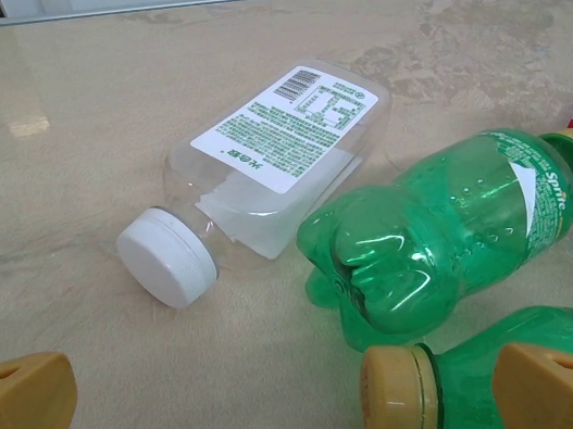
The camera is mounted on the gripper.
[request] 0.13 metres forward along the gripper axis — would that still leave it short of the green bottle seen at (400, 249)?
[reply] No.
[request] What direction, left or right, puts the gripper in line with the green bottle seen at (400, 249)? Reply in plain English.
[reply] The green bottle seen at (400, 249) lies to the gripper's right.
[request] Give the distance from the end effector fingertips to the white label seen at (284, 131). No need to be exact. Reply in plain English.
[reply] Straight-line range from the fingertips to the white label seen at (284, 131): 13 centimetres.
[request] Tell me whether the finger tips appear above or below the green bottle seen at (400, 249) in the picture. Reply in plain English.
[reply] In the picture, the finger tips are below the green bottle seen at (400, 249).
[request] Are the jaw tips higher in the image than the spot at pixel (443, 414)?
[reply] Yes.
